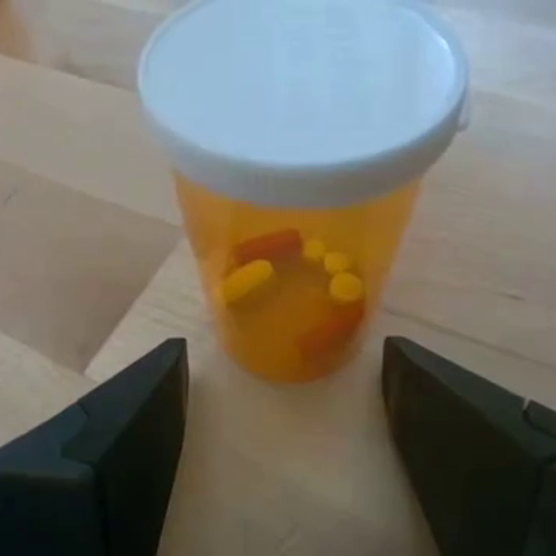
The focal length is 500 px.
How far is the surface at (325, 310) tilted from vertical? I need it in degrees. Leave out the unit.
4

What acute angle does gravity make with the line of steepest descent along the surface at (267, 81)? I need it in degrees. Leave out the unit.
86

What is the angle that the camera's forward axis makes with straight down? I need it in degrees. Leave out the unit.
36

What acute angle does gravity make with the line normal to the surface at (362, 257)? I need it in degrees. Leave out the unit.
86

